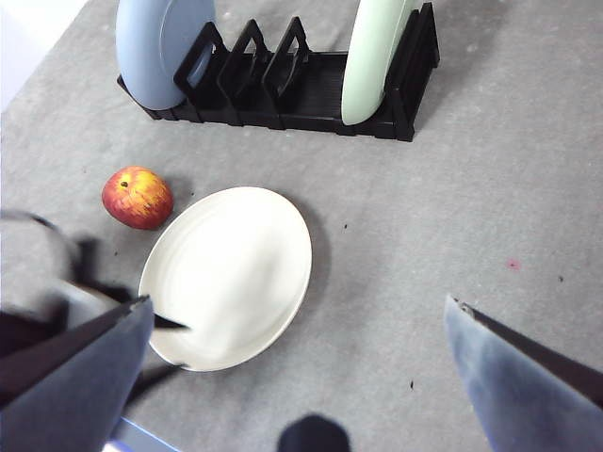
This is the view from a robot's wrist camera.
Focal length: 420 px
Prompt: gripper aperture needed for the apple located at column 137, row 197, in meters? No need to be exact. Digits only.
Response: 0.08

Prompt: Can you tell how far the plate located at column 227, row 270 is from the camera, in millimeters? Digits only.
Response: 467

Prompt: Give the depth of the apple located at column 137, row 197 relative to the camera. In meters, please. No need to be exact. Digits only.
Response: 0.49

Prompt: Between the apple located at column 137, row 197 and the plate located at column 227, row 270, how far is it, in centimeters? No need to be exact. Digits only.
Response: 14

